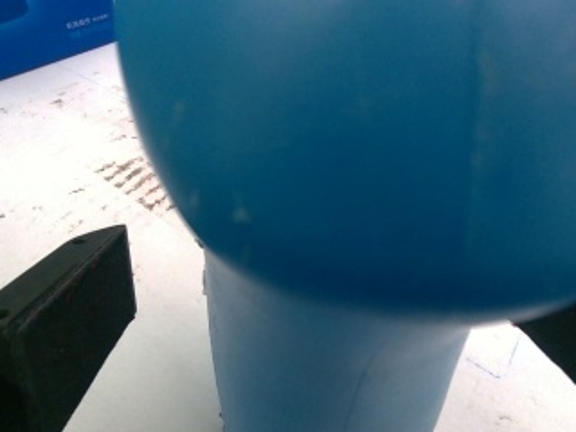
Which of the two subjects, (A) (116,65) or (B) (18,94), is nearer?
(B) (18,94)

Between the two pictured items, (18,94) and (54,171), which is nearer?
(54,171)

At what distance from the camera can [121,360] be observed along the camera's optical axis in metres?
0.166

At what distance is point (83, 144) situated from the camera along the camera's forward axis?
0.283 m

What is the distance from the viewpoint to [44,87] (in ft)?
1.147

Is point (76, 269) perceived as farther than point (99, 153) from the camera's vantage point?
No

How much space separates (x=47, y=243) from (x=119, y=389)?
101 millimetres

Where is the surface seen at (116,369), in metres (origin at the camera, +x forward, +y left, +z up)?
(0.163, 0.072, -0.065)

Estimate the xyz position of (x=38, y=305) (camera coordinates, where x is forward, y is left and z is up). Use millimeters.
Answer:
(61, 40, -14)

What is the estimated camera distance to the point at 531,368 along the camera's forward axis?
0.551ft

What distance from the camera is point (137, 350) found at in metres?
0.170

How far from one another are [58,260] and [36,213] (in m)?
0.191

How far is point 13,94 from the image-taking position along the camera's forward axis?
13.29 inches

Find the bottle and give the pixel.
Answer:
(387,180)

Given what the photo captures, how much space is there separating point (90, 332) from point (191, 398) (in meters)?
0.096

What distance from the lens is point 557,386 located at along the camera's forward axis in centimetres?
16.2

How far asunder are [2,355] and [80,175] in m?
0.228

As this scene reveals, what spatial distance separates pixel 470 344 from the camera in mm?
176
